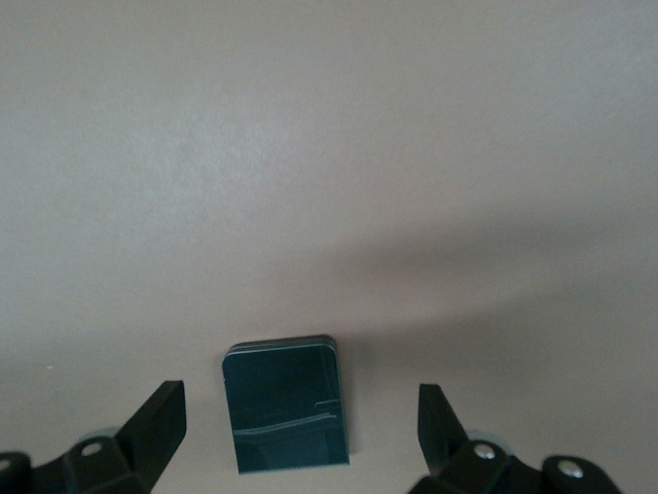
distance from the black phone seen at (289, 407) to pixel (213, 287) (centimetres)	9
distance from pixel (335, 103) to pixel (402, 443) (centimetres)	22
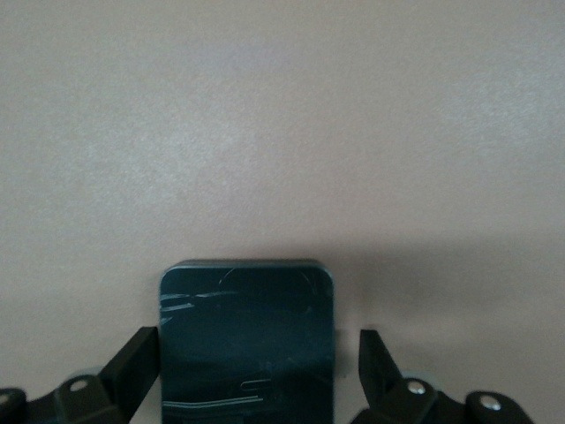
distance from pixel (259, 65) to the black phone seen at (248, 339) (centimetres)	12
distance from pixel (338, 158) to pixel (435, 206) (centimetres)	5
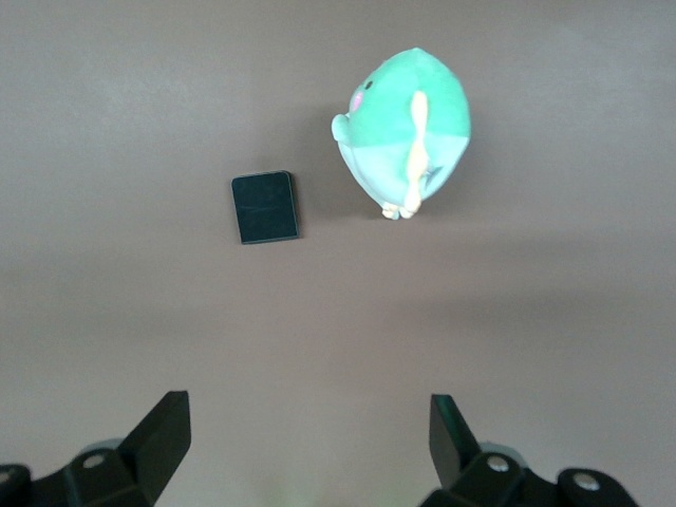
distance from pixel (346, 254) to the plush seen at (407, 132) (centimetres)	24
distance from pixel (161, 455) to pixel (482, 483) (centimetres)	10
